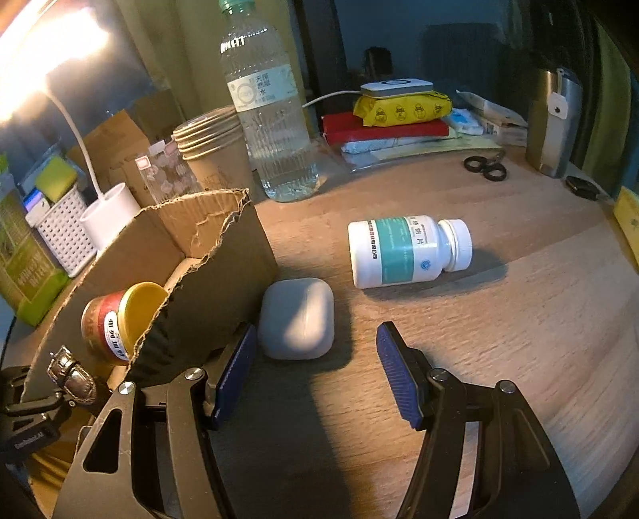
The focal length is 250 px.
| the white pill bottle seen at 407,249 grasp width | 39 mm |
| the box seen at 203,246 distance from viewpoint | 199 mm |
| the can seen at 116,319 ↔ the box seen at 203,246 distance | 105 mm |
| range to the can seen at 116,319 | 107 mm |
